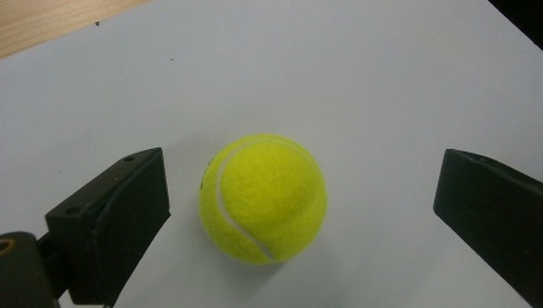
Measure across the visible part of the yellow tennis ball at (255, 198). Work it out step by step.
Actual span ~ 6.1 cm
Edges: (199, 198), (327, 198)
Apparent span = 327 - 199 = 128 px
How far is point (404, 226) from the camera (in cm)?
20.3
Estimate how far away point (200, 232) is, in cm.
16.6
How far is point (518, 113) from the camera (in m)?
0.28
